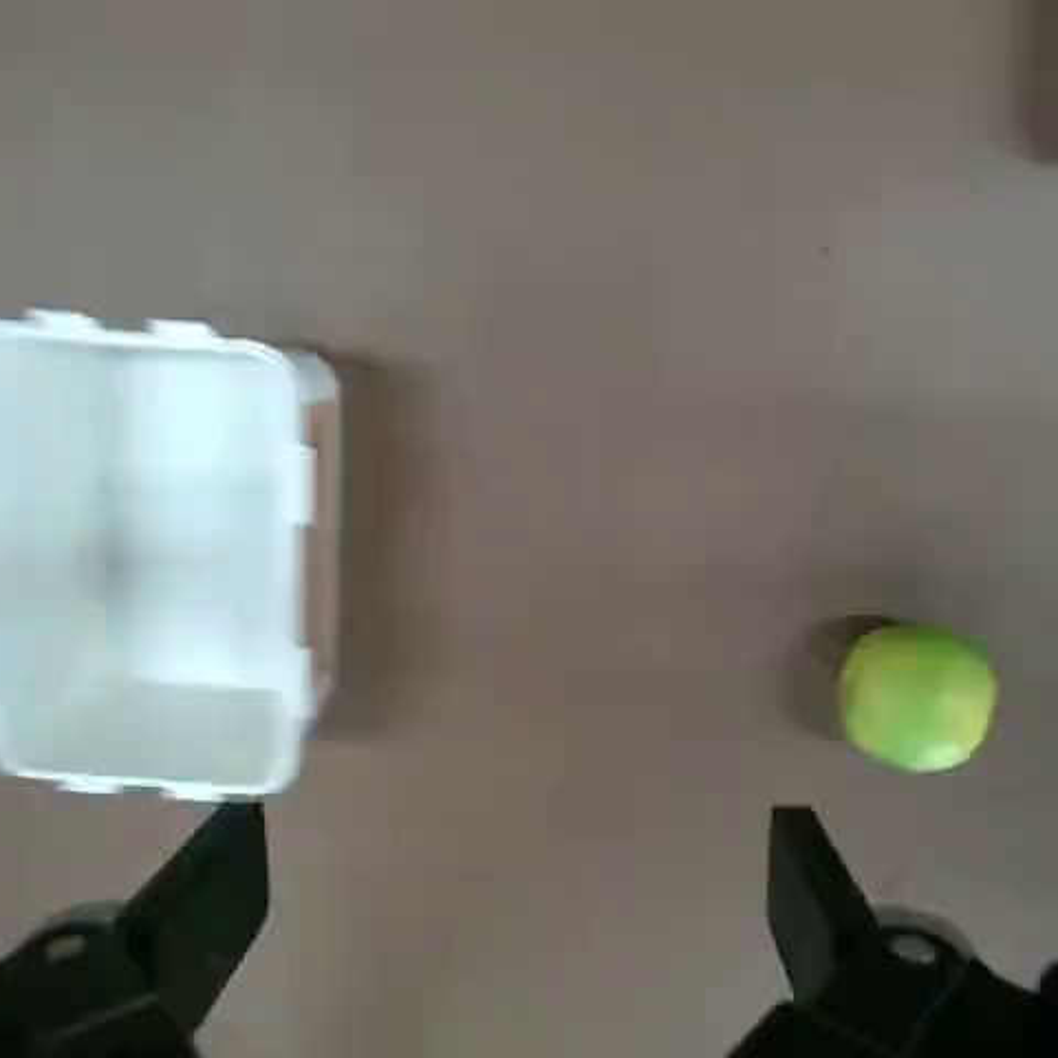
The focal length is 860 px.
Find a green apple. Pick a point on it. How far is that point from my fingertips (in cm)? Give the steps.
Where the fingertips would meet: pixel (522, 818), depth ≈ 15.6 cm
Green apple: pixel (918, 697), depth ≈ 45.3 cm
Ahead = object depth - fingertip depth = 45.3 - 15.6 = 29.7 cm
Right of the fingertips ≈ 19.4 cm
Down from the fingertips ≈ 3.3 cm
Total distance = √(ahead² + right² + down²) = √(29.7² + 19.4² + 3.3²) = 35.6 cm
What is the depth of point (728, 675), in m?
0.521
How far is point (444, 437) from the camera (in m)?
0.485
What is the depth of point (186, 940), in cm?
11.2
